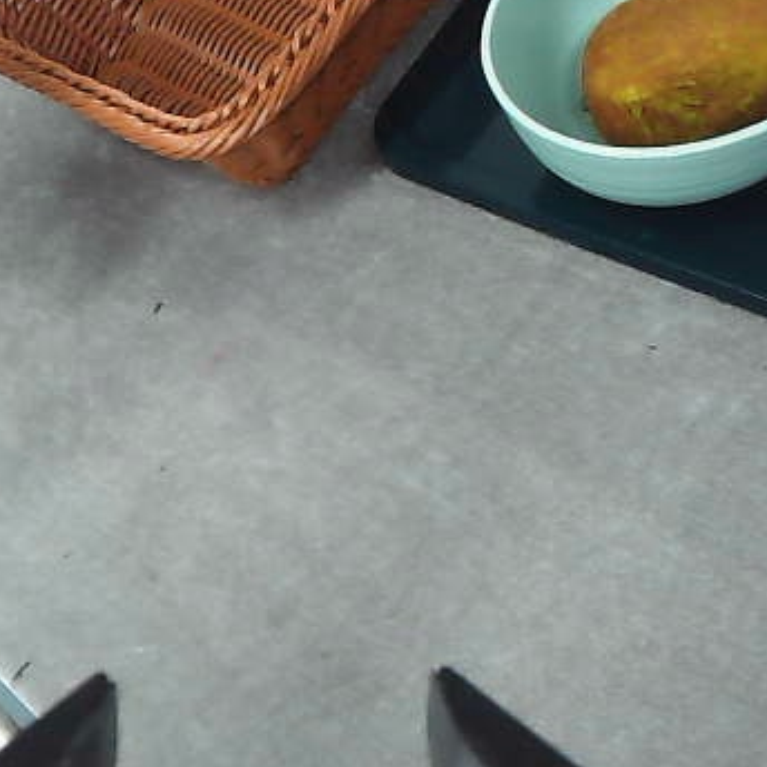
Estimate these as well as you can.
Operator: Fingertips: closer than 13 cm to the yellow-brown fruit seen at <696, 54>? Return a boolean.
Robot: false
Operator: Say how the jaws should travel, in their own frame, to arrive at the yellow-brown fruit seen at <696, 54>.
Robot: 13.4 cm right, 7.7 cm up, 23.8 cm forward
